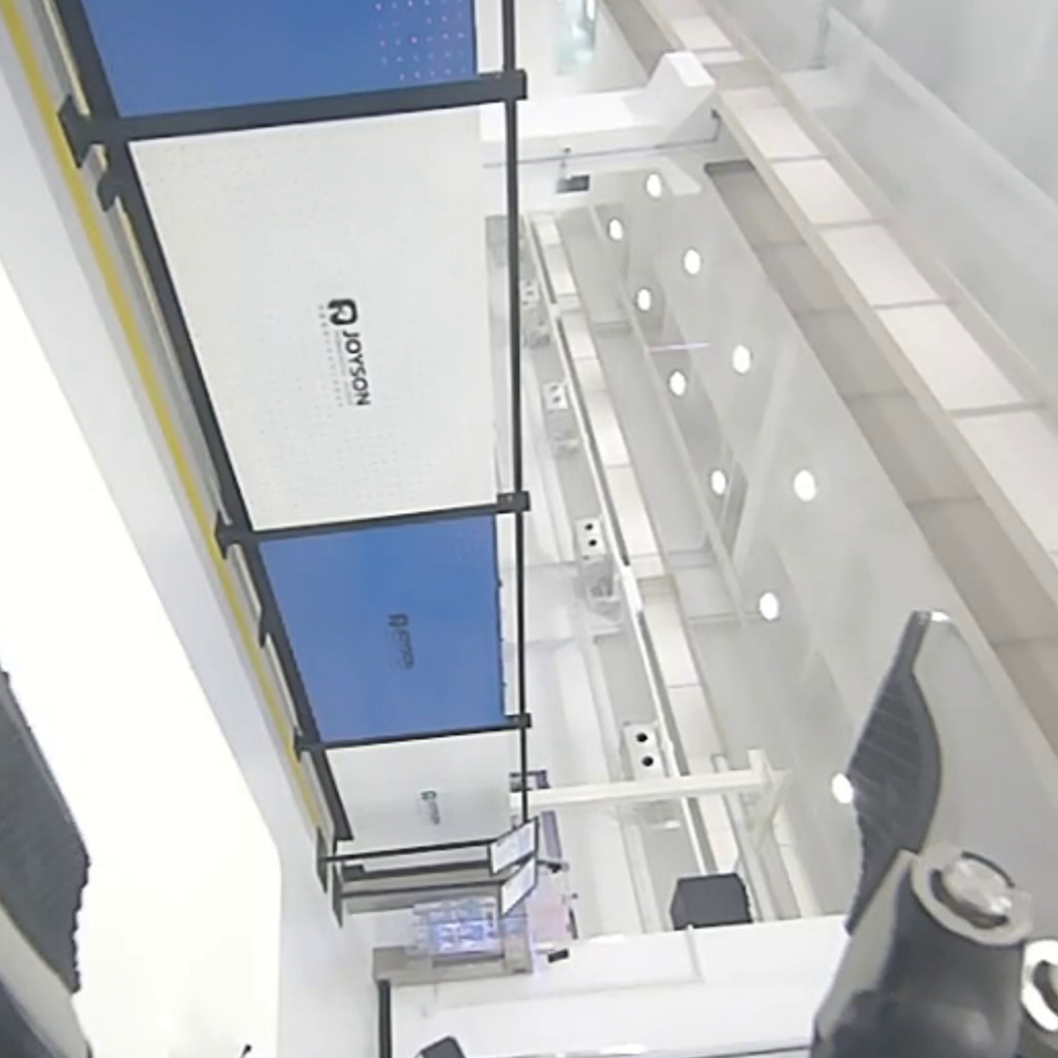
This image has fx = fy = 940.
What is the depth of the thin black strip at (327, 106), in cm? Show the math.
Real span ≈ 101.3 cm
Edges: (83, 134), (526, 84)
Apparent span = √((526 - 83)² + (134 - 84)²) = 446 px
Distance = focal length · real span / apparent span = 940 · 101.3 / 446 = 213.5 cm
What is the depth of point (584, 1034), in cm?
412.5
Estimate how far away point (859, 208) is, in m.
4.951
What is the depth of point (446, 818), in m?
4.635
